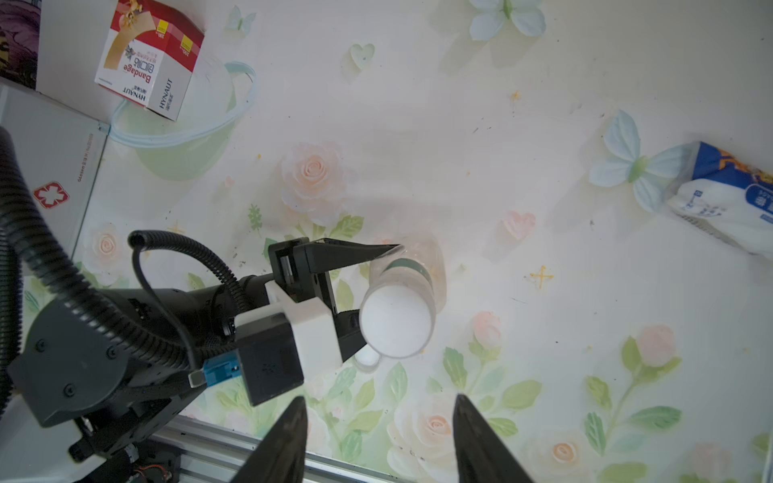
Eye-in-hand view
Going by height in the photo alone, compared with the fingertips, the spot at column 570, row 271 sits higher.
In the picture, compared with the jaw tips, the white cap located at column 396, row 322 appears higher.
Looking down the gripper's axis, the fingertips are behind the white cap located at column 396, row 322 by 4.5 cm.
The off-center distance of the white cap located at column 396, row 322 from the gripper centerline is 0.8 cm right.
